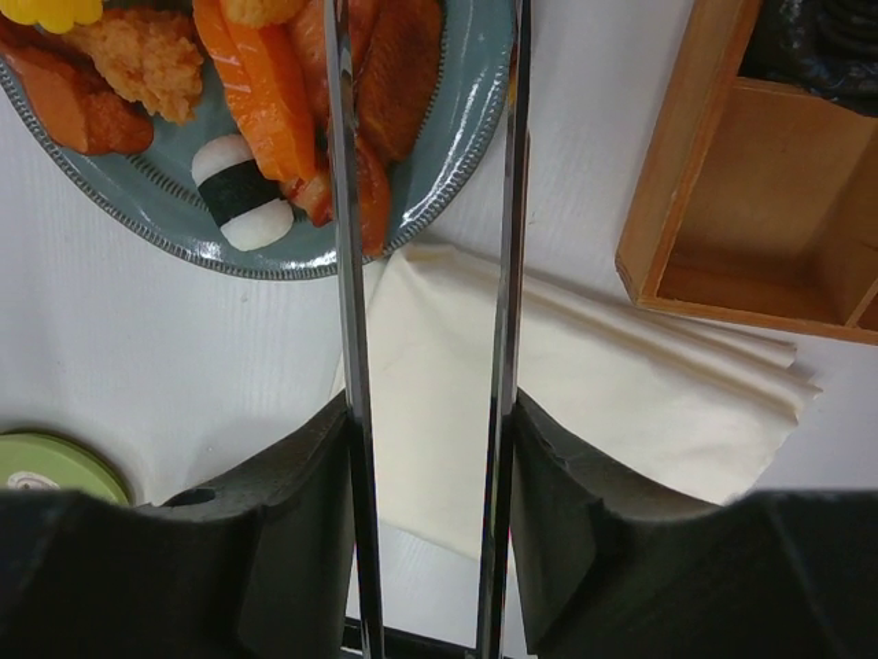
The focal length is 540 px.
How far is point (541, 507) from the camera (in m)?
0.086
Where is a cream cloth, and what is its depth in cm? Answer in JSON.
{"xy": [693, 404], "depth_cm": 27.1}
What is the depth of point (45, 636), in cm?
3.1
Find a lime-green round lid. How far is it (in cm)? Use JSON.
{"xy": [34, 460], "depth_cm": 36.4}
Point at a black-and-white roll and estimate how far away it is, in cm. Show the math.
Position in the image: (251, 213)
Edges: (210, 142), (270, 243)
Apparent span = √((270 - 210)² + (243 - 142)²) = 117 px
Physical span ≈ 4.8 cm
Distance = focal length × physical span / apparent span = 540 × 4.8 / 117 = 22.2 cm
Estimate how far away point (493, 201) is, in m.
0.255
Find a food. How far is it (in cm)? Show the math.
Position in the image: (84, 116)
Edges: (40, 118), (90, 65)
Apparent span = √((90 - 40)² + (118 - 65)²) = 73 px
Physical span ≈ 2.9 cm
Distance = focal length × physical span / apparent span = 540 × 2.9 / 73 = 21.5 cm
